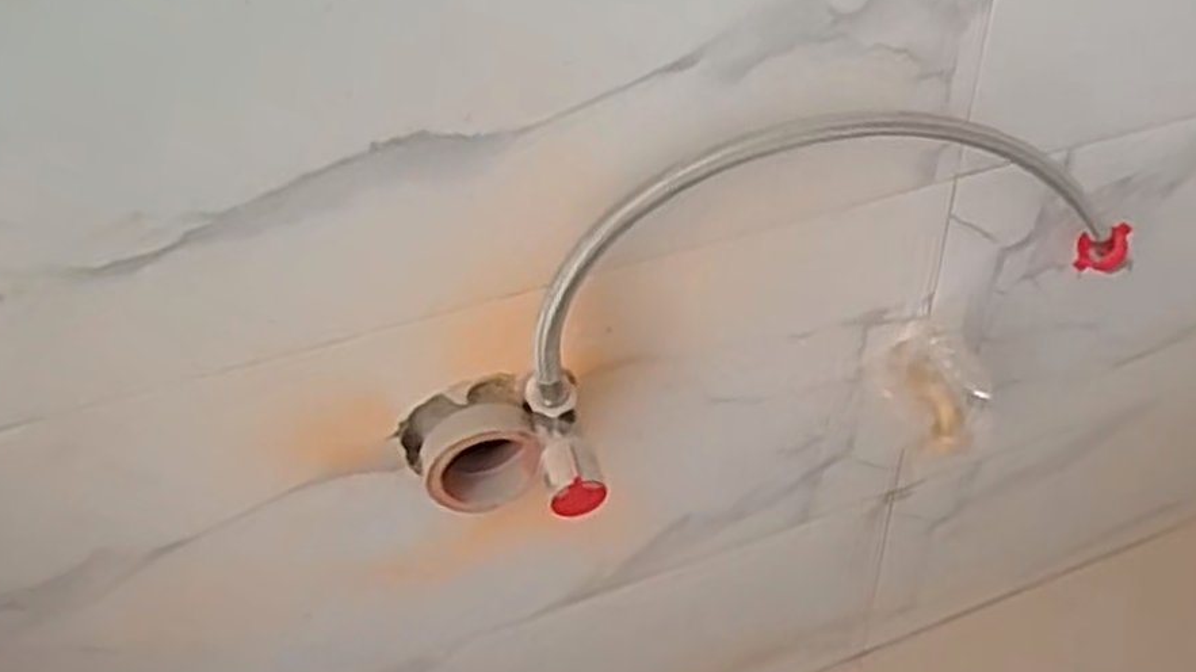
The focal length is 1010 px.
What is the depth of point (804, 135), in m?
0.51
